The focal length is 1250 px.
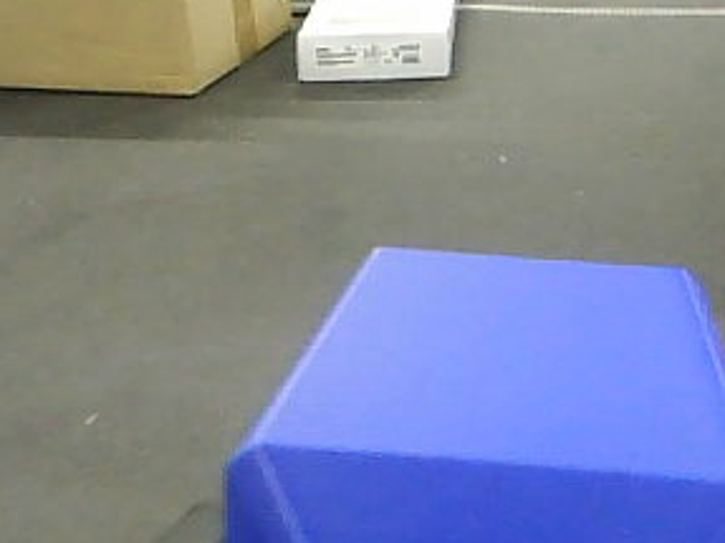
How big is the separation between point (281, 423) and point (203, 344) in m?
0.610

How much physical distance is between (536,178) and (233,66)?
0.411 metres

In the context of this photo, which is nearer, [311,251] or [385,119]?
[311,251]

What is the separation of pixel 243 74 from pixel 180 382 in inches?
23.09

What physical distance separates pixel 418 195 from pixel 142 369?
11.12 inches

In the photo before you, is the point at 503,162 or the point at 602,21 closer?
the point at 503,162

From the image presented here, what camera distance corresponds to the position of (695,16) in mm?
1312

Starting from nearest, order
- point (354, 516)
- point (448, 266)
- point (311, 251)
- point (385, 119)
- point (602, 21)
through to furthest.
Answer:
point (354, 516) < point (448, 266) < point (311, 251) < point (385, 119) < point (602, 21)

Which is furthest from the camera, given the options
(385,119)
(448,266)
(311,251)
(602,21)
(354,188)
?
(602,21)

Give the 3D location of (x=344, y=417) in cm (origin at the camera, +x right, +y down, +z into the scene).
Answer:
(-0.2, 1.3, 11.2)

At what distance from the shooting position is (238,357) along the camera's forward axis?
697mm

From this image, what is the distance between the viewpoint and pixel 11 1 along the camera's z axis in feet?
3.793

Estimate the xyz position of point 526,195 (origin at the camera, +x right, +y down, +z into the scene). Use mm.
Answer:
(117, -54, 887)

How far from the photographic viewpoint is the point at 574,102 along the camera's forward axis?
3.537ft

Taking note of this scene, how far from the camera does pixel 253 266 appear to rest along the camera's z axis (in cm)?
80.7

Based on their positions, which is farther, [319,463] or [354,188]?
[354,188]

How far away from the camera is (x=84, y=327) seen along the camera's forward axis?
747 mm

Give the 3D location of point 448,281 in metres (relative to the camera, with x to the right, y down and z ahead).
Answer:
(0.011, 0.001, 0.156)

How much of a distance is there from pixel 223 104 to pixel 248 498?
1044 mm

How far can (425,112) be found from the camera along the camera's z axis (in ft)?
3.525

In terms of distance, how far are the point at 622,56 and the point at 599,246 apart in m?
0.445

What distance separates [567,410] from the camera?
0.366 ft

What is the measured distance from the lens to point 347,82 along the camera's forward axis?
1169 millimetres
